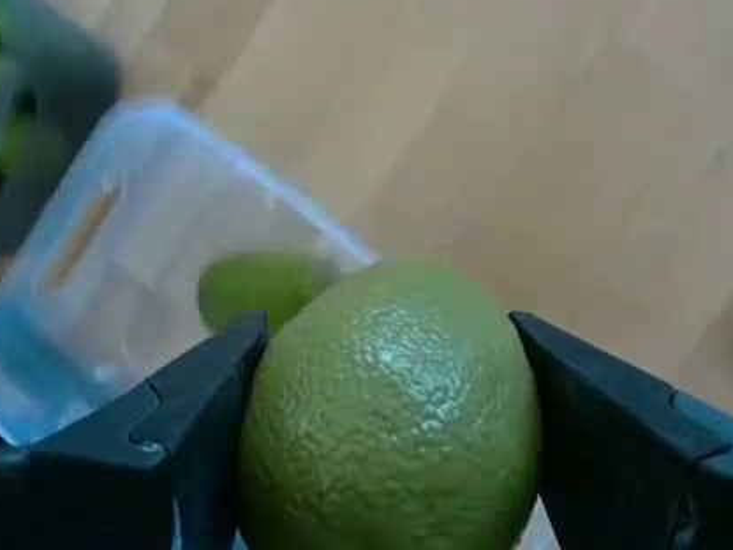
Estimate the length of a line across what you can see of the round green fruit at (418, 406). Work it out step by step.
Real size ≈ 4.2 cm
Endpoints: (249, 406), (538, 406)
Size in the image = 538 - 249 = 289 px
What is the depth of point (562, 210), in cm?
23.8
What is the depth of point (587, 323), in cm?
23.6
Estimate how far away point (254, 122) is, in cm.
27.4
